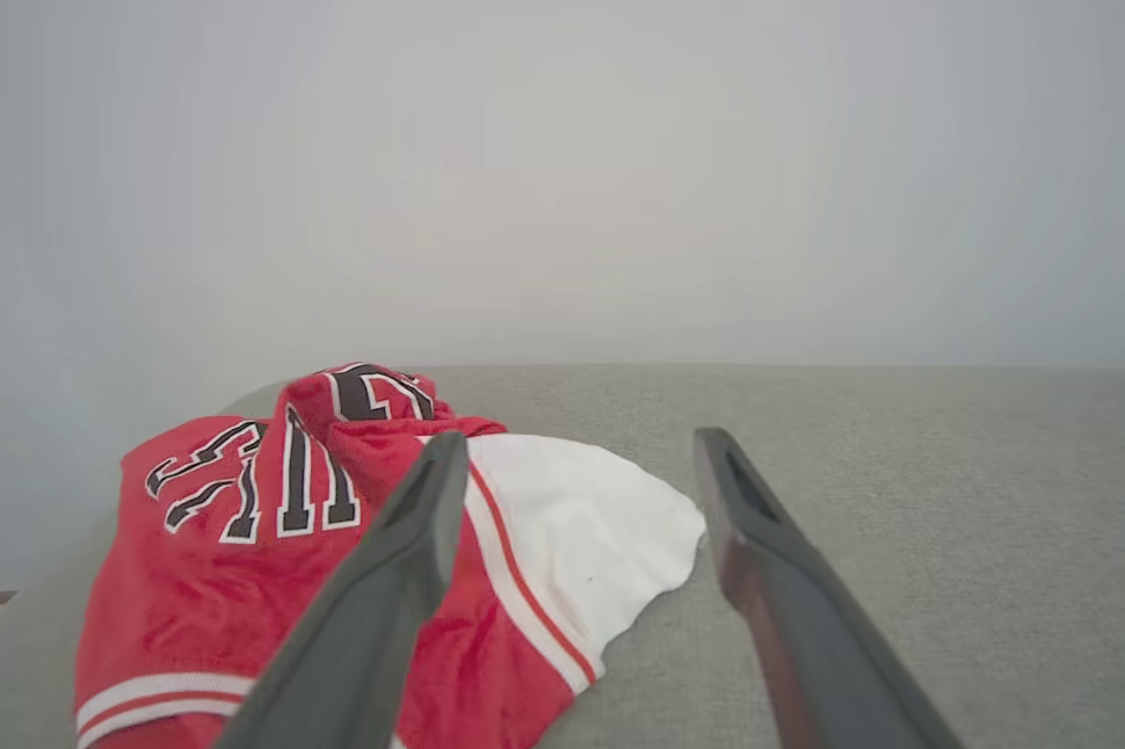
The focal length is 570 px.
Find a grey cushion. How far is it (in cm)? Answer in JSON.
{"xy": [1069, 522], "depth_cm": 26.6}
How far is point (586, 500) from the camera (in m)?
0.26
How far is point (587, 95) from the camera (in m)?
0.50
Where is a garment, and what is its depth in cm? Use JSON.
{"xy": [254, 493], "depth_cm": 22.3}
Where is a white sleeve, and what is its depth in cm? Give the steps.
Position in the image: (605, 528)
Edges: (515, 435), (653, 598)
Size in the image = √((653 − 515)² + (598 − 435)²) = 214 px
Real size ≈ 9.6 cm
Distance from the camera = focal length × real size ÷ size in the image = 570 × 9.6 ÷ 214 = 25.6 cm
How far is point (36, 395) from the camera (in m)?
0.68
